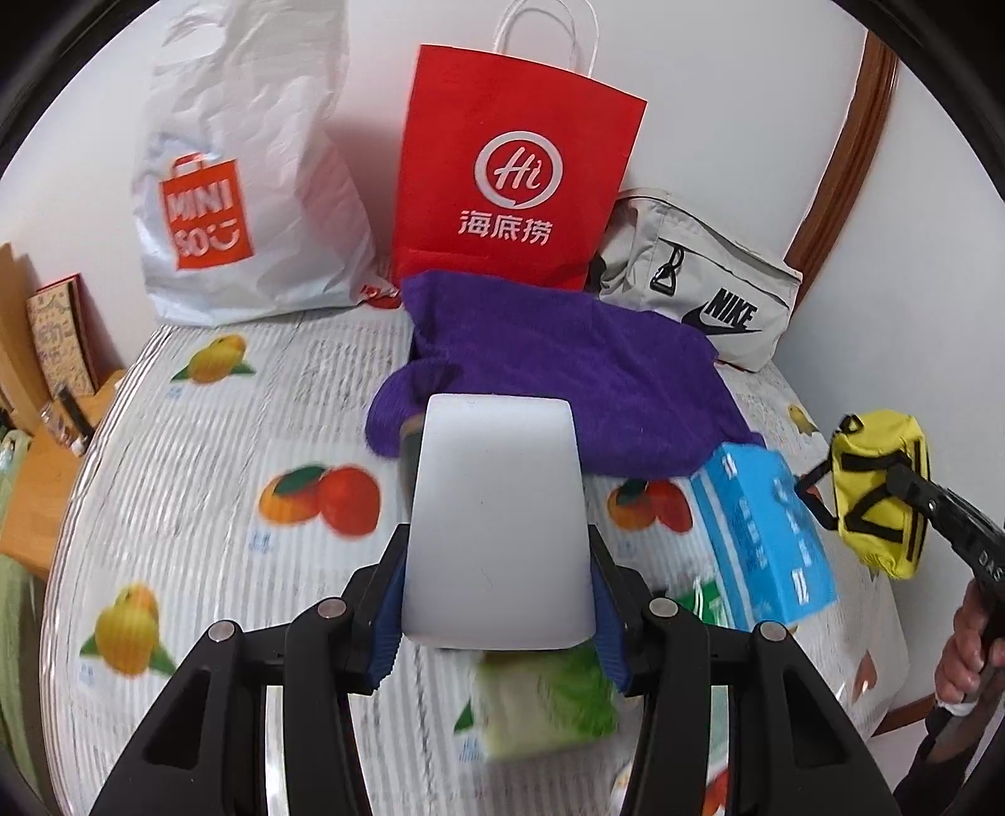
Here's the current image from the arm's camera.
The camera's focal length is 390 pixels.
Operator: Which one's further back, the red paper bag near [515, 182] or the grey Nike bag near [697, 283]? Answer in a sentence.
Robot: Of the pair the red paper bag near [515, 182] and the grey Nike bag near [697, 283], the one farther out is the grey Nike bag.
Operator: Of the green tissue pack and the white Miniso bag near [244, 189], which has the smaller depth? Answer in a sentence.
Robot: Between the green tissue pack and the white Miniso bag near [244, 189], the one closer to the camera is the green tissue pack.
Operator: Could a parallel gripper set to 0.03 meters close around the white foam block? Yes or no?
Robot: no
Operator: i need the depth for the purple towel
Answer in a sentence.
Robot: The purple towel lies at roughly 0.361 meters from the camera.
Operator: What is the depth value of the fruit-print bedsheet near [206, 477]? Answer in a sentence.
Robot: Seen from the camera, the fruit-print bedsheet lies at a depth of 0.214 meters.
